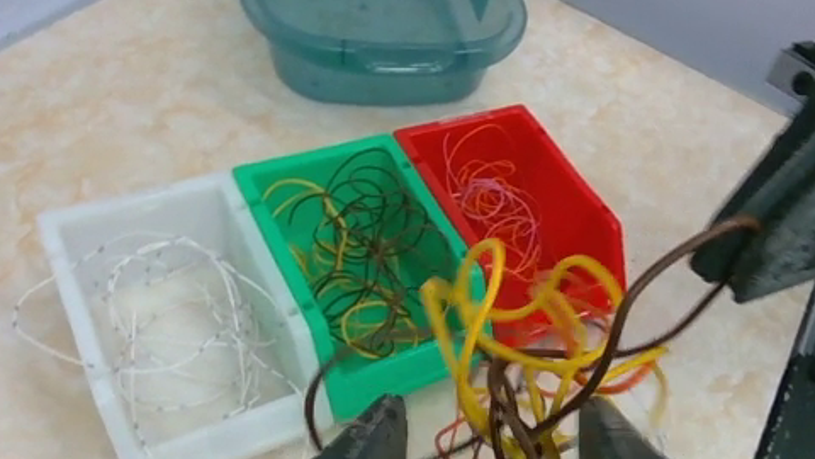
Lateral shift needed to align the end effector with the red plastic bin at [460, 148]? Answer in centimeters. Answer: The lateral move that lines the hand up with the red plastic bin at [460, 148] is 2.4 centimeters left.
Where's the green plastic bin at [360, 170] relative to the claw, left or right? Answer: To line up with the green plastic bin at [360, 170], the gripper must shift left.
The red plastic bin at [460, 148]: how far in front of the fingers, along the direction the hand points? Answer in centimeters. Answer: Along the gripper's pointing direction, the red plastic bin at [460, 148] lies ahead of the fingertips by 38.6 centimeters.
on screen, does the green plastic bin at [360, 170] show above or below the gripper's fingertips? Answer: In the photo, the green plastic bin at [360, 170] is above the gripper's fingertips.
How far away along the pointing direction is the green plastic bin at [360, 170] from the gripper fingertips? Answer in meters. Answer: Along the tool axis, the green plastic bin at [360, 170] sits beyond the tool tip by 0.343 meters.
